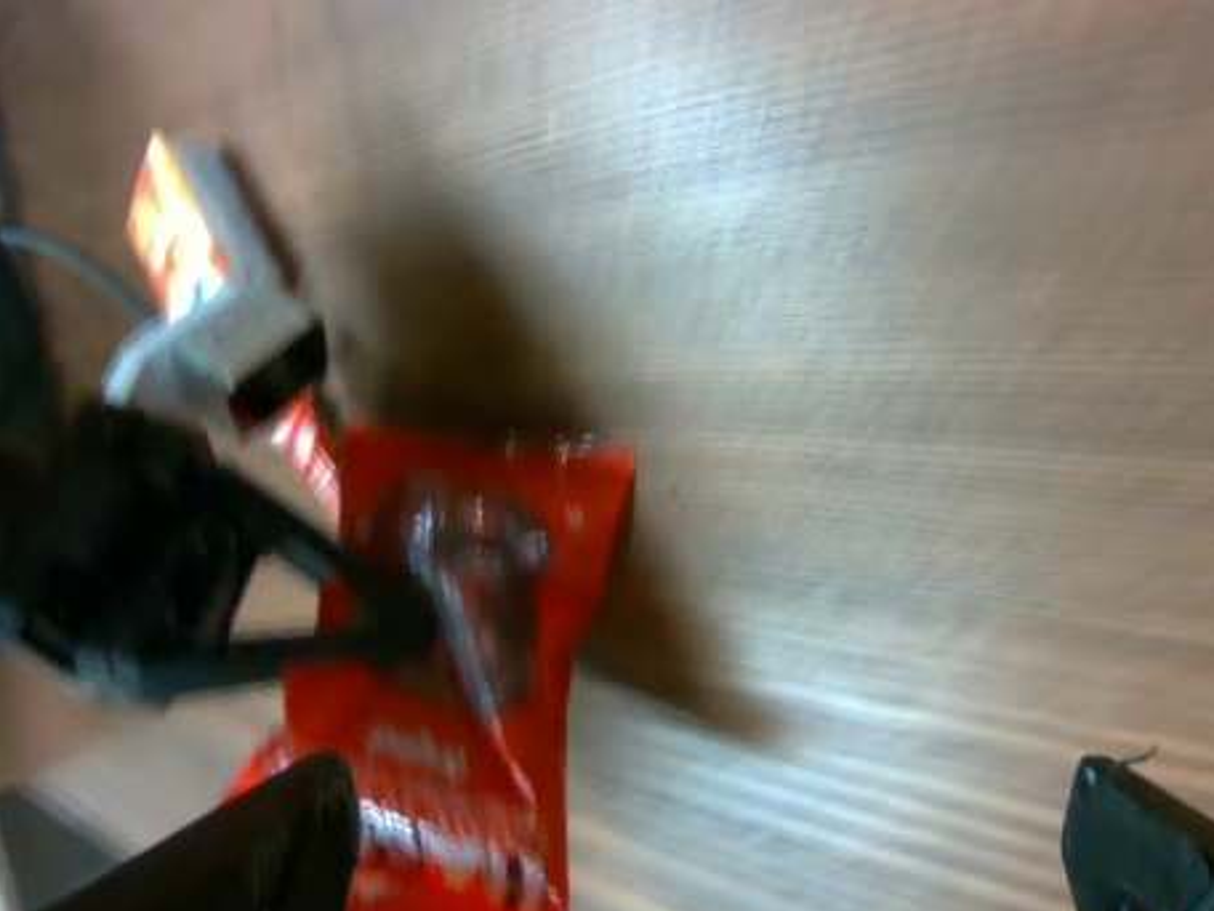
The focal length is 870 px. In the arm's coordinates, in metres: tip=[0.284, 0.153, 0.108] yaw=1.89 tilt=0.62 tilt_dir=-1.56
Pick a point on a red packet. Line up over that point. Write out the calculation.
Red packet: pixel (485, 518)
Spot straight below the gripper: (1020, 525)
Error right in the image ~ -0.150 m
Error up in the image ~ -0.019 m
Image right, in the arm's axes = (cos(yaw), sin(yaw)) = (cos(1.89), sin(1.89)) = (-0.314, 0.949)
Image up, in the arm's axes = (-sin(yaw), cos(yaw)) = (-0.949, -0.314)
Move = error right * image right + error up * image up = -0.150 * (-0.314, 0.949) + (-0.019) * (-0.949, -0.314) = (0.065, -0.136) m
New position = tip + move = (0.284, 0.153) + (0.065, -0.136) = (0.349, 0.017) m
Length of the move = sqrt(0.065**2 + (-0.136)**2) = 0.151 m
Already lined up (within 0.02 m)? 0.151 >= 0.02, so no
